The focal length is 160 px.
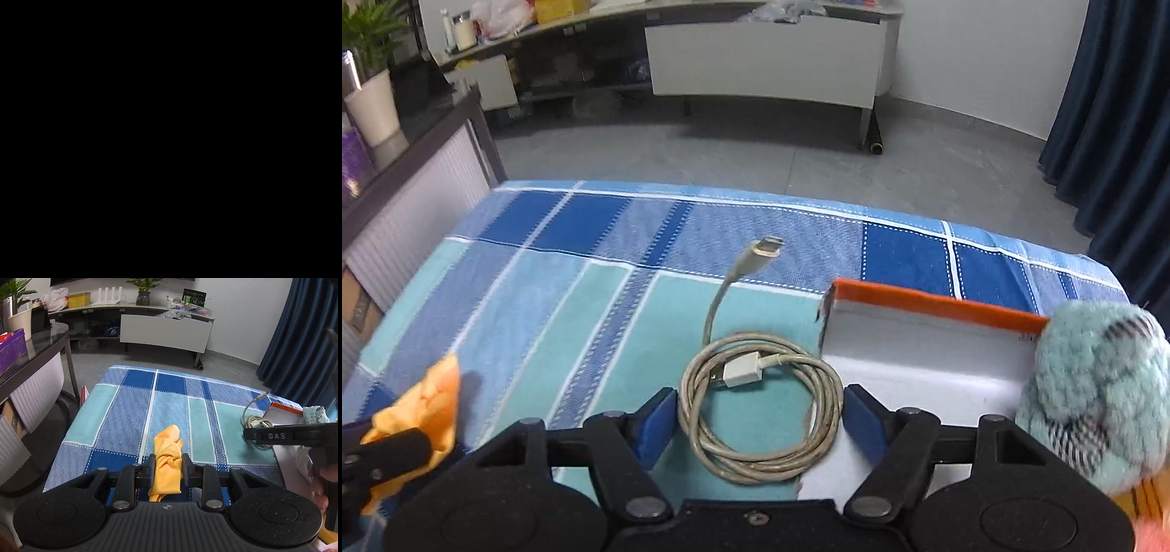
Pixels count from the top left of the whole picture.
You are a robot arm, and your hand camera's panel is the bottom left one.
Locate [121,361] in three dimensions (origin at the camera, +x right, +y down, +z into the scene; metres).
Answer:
(-0.353, -0.454, 1.052)

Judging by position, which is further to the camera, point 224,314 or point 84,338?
point 224,314

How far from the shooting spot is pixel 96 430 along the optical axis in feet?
0.611

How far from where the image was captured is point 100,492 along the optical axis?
73mm

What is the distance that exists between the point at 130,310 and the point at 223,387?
36.17 inches

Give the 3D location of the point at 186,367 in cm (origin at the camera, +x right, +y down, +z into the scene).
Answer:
(12.2, -41.9, 113.8)

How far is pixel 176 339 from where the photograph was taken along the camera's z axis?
0.908 m

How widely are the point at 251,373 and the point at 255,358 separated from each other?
8.09 inches

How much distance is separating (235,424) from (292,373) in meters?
1.133

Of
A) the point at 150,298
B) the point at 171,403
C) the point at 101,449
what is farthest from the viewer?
the point at 150,298

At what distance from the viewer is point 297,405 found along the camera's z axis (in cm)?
36.1

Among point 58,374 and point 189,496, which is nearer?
point 189,496

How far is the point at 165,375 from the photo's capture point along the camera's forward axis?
0.303 metres

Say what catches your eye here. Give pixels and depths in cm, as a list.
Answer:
- yellow cloth [168,456]: 14.0 cm
- blue checked bedspread [126,414]: 21.4 cm

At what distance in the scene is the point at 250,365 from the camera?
1431mm

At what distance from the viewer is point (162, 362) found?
1128 millimetres

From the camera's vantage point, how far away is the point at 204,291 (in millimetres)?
934

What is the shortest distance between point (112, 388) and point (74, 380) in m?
0.416
